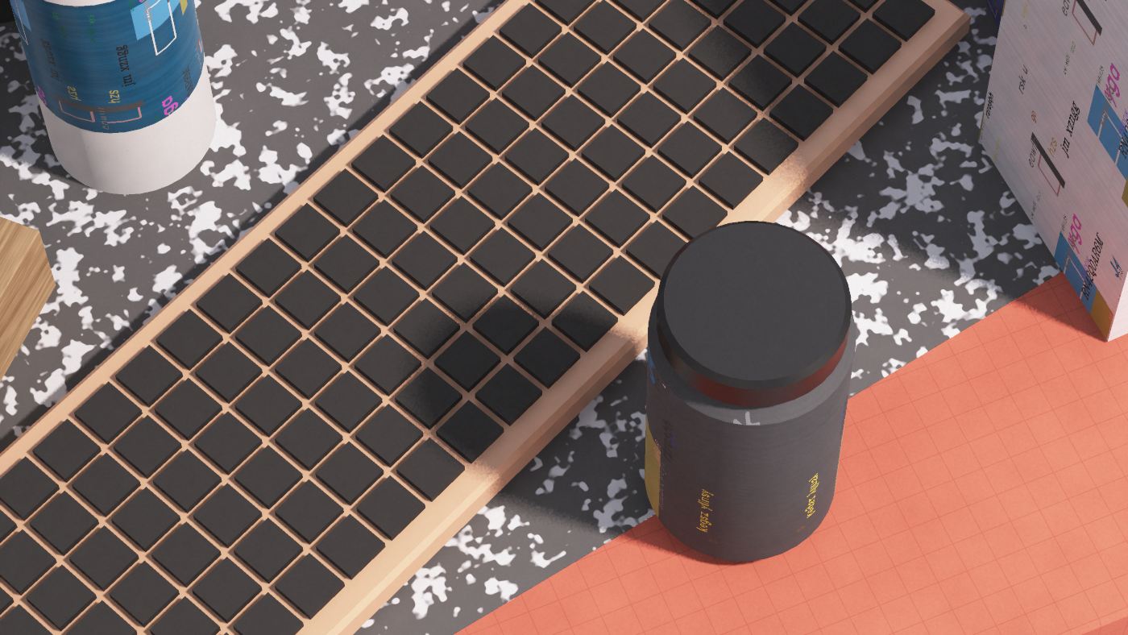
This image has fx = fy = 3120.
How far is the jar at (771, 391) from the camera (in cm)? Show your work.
Physical span ≈ 6.2 cm
Opposite edges: (646, 388), (847, 393)
Span in pixels = √((847 − 646)² + (393 − 388)²) = 201 px
Depth = focal length × physical span ÷ span in pixels = 3120 × 6.2 ÷ 201 = 96.2 cm
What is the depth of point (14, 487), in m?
1.03
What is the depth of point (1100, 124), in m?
1.00
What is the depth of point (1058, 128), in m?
1.04
